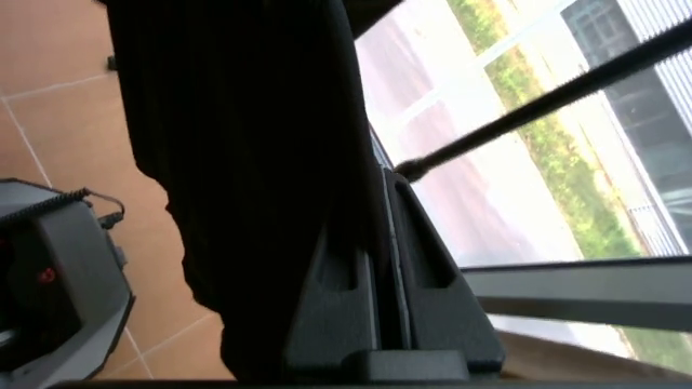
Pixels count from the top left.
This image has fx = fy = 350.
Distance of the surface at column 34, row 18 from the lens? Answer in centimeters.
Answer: 102.7 cm
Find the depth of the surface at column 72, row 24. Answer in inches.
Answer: 42.2 in
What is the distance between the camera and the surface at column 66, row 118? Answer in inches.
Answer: 39.8 in
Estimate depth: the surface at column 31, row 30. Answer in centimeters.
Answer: 101.8 cm
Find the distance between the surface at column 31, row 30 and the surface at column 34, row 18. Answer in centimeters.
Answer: 4.0 cm
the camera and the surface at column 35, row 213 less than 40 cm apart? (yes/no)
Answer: No
